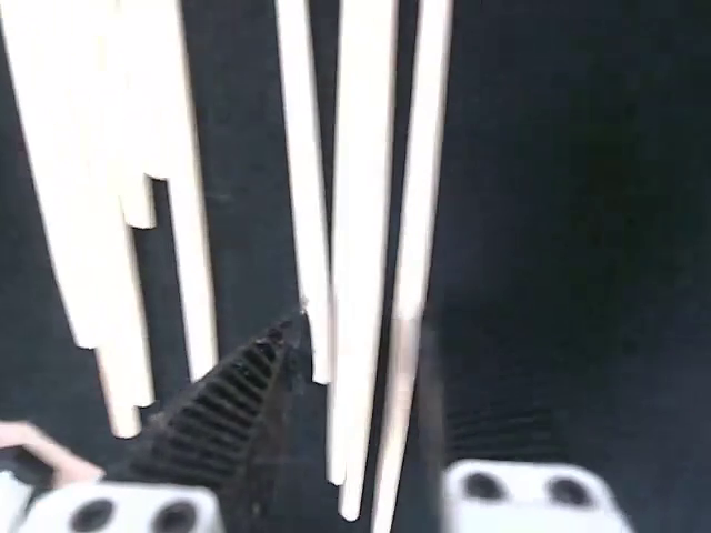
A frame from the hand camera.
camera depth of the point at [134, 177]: 123 mm
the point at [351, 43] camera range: 121 mm
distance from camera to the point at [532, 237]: 143 mm
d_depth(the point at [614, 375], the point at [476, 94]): 35 mm
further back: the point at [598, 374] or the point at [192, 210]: the point at [598, 374]
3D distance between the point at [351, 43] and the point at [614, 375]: 130 mm
